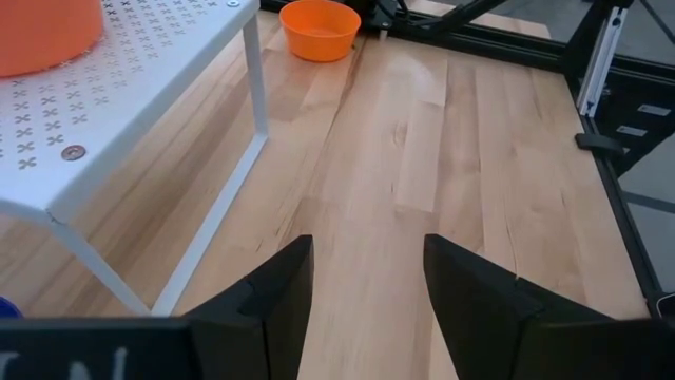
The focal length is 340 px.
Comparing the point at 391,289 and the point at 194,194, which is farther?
the point at 194,194

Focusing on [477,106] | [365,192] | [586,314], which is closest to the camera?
[586,314]

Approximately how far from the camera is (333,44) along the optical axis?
1.605 feet

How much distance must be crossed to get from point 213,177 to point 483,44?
1.589 feet

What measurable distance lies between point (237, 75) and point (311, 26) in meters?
0.16

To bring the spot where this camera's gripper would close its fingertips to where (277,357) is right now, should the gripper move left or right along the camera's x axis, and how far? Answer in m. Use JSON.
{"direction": "left", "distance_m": 0.022}

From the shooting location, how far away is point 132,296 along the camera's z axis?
0.724ft

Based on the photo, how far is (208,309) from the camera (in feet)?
0.20

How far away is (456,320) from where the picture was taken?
3.33 inches

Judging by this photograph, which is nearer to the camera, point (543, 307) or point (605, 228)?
point (543, 307)

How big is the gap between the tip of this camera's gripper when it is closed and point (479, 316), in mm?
42

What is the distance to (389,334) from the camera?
0.898 feet

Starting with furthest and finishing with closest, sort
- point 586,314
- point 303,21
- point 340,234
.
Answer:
point 303,21
point 340,234
point 586,314

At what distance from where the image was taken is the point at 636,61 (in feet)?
1.85

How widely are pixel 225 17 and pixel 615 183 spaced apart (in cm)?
46.5

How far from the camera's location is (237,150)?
1.255 ft

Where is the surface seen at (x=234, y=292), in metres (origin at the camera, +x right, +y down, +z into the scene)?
(-0.021, 0.020, 0.068)

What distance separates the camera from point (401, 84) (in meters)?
0.50

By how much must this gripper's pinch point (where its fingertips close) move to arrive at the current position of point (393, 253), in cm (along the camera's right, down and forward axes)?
(4.0, 3.7, 21.1)

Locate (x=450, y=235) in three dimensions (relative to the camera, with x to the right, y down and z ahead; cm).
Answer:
(11.0, 4.2, 33.9)

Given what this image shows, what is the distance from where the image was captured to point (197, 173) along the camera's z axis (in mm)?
355

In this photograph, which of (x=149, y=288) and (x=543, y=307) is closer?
(x=543, y=307)

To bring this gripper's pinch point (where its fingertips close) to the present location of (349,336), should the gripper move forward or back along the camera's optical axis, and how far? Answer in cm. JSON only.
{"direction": "forward", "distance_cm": 16.0}

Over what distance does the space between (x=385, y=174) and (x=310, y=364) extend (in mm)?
210

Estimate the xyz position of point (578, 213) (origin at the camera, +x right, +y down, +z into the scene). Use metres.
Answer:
(0.265, 0.022, 0.376)

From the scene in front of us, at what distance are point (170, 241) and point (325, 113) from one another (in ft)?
0.78

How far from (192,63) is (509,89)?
474 mm
